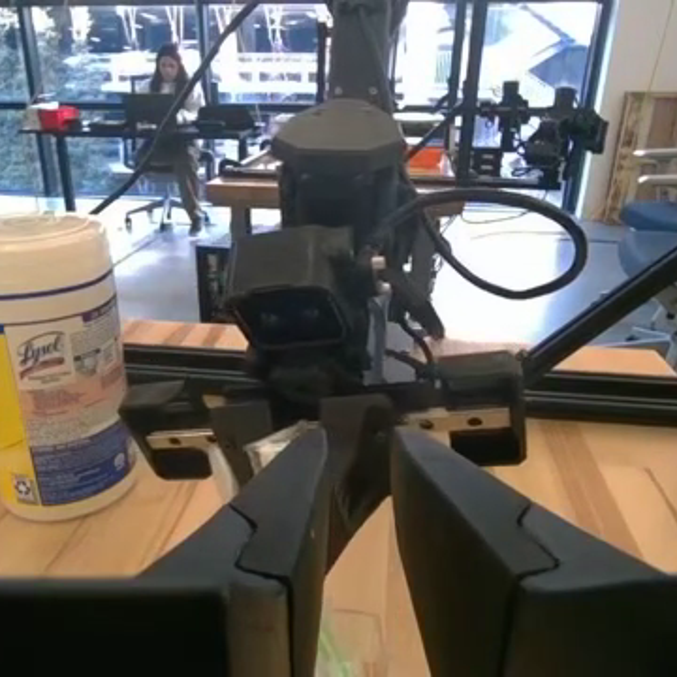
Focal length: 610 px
The object referred to as the blue label seen at (81, 467) is roughly 6.6 cm long.
The blue label seen at (81, 467) lies at roughly 44.9 cm from the camera.
